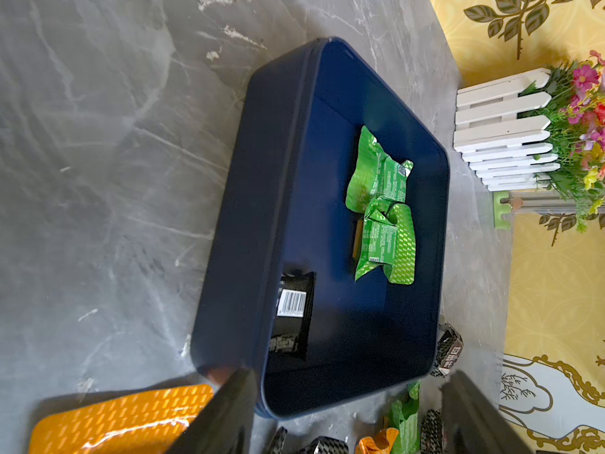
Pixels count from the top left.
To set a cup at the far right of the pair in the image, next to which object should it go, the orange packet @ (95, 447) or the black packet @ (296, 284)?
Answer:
The black packet.
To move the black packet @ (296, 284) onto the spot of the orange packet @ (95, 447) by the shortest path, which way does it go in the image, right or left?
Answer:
Left.
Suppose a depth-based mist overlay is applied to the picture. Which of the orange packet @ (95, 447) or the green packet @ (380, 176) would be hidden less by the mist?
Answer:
The orange packet.
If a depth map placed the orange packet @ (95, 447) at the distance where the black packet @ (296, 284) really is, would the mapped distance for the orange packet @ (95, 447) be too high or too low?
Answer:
Too high.
